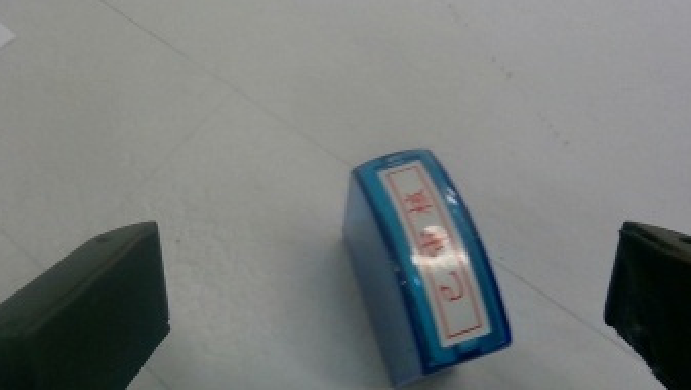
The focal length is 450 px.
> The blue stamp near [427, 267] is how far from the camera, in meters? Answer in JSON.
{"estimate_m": 0.087}
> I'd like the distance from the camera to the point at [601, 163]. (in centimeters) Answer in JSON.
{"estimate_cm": 16.1}
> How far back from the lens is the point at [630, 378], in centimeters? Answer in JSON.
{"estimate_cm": 13.2}
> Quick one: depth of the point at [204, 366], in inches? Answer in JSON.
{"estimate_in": 5.2}
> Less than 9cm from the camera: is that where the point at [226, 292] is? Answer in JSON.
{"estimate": false}
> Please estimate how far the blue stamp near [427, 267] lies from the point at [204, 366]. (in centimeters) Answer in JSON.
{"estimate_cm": 8.4}
